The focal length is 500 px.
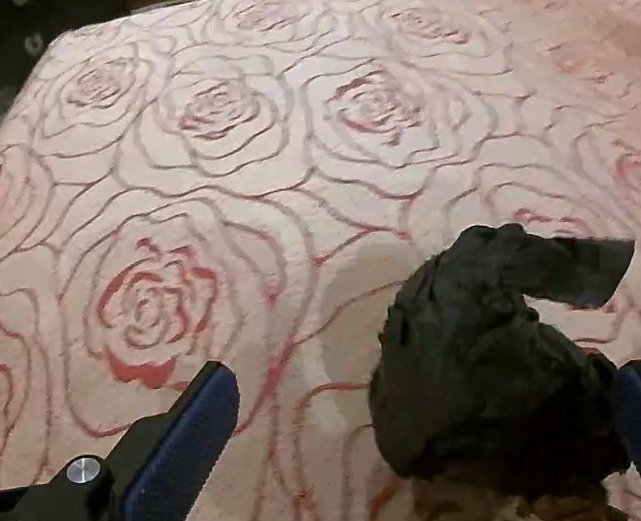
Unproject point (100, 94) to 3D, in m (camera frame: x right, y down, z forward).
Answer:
(-0.163, -0.114, 0.324)

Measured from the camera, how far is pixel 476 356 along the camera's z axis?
106 mm

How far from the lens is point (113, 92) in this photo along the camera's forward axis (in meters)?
0.323

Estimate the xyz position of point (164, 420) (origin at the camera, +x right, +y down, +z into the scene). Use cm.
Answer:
(-3.1, 3.1, 9.1)

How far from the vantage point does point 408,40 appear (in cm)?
34.2

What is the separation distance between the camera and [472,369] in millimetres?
105

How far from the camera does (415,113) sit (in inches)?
10.78

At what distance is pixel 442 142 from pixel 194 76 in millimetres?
180

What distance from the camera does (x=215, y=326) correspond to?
188mm

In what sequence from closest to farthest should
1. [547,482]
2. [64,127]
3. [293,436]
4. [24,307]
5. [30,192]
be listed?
[547,482]
[293,436]
[24,307]
[30,192]
[64,127]

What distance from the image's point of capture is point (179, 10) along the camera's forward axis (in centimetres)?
42.4

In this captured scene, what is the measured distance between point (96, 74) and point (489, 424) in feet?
1.227

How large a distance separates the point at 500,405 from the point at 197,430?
6.4cm

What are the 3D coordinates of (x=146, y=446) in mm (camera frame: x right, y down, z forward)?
(-33, 33, 84)

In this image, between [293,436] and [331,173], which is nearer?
[293,436]

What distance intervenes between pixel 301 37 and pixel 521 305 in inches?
12.22

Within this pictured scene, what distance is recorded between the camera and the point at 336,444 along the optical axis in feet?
0.504

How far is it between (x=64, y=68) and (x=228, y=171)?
0.788 ft

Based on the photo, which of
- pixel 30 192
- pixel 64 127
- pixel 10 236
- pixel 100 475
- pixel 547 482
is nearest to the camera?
pixel 100 475

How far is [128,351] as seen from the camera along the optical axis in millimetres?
183

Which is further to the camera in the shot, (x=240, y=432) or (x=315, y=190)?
(x=315, y=190)

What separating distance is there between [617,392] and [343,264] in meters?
0.125

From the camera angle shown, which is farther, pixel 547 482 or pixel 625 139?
pixel 625 139
